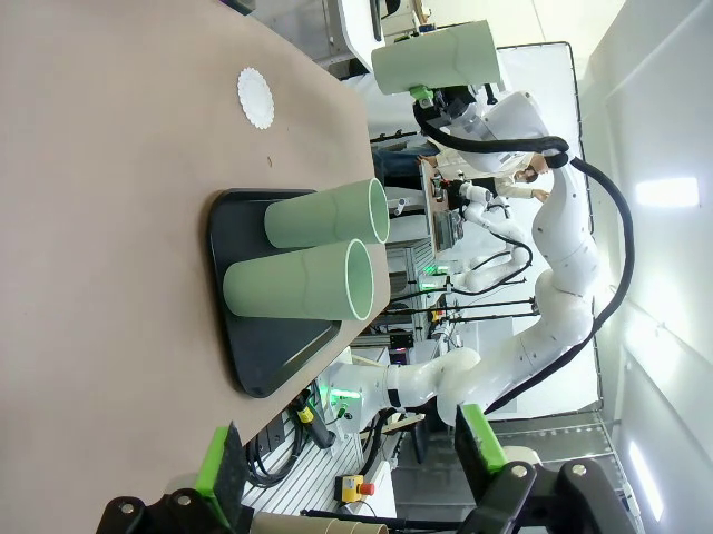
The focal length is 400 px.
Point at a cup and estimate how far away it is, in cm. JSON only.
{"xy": [348, 211], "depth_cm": 47.9}
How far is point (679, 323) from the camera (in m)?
2.80
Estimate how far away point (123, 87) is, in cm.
30.6
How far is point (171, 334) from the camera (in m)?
0.37
